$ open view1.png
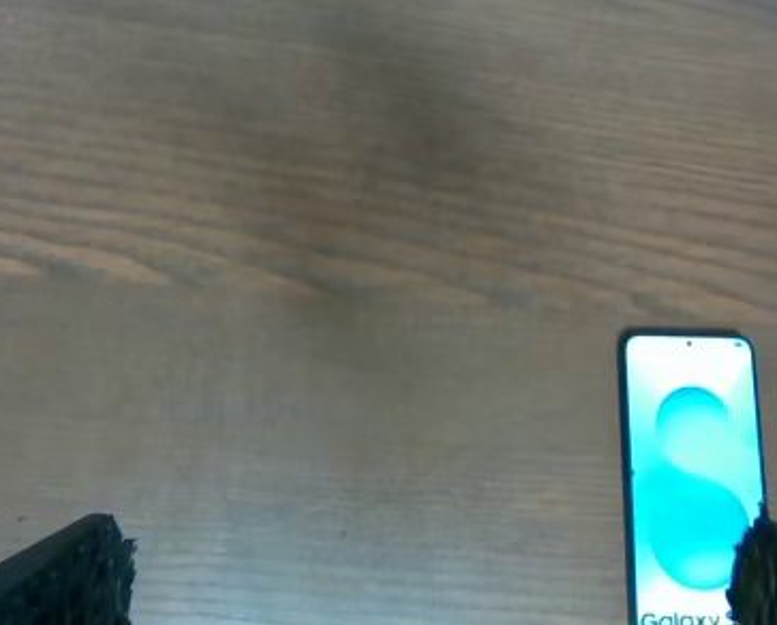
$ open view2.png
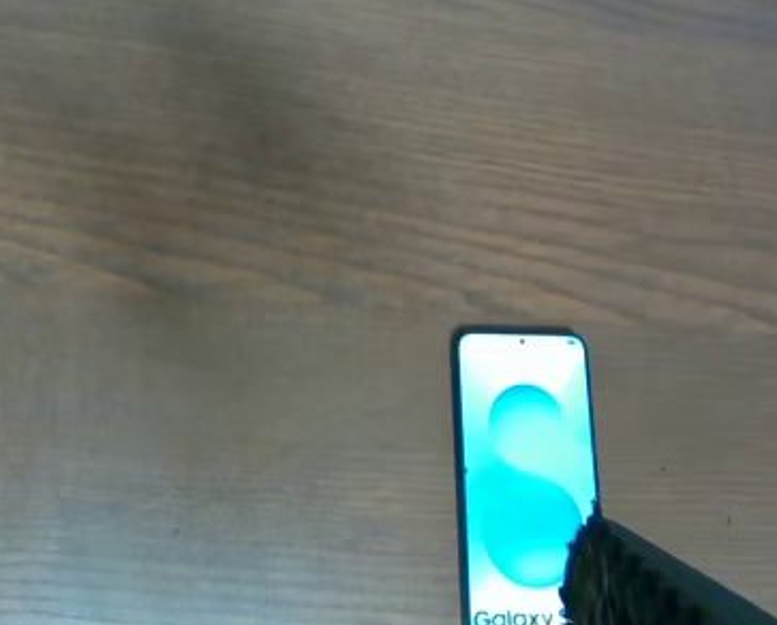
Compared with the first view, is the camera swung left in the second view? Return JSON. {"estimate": "no"}
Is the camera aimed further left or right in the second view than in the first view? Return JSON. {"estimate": "right"}
